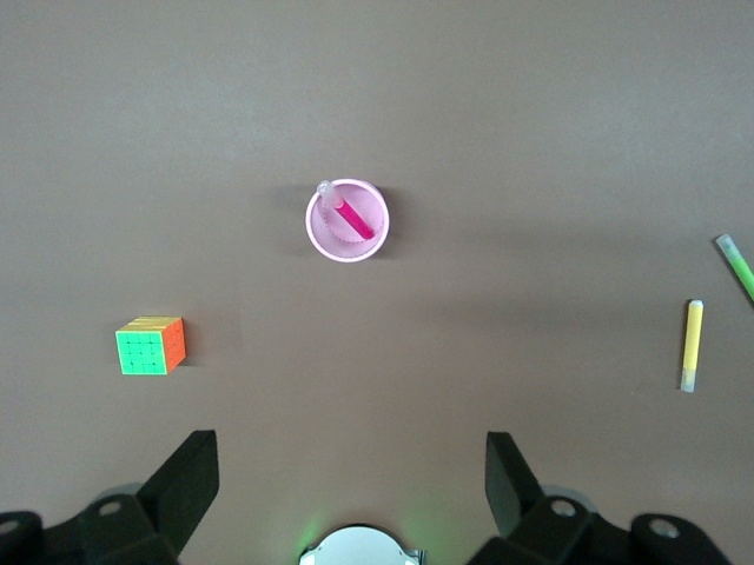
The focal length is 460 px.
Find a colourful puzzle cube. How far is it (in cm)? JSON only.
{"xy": [151, 346], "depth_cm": 57.1}
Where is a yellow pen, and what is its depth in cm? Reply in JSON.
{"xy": [692, 344], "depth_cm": 61.3}
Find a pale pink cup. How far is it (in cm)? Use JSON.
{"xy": [346, 220], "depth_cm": 53.4}
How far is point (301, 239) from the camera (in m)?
0.593
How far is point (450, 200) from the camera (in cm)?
57.8
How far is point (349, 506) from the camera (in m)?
0.696
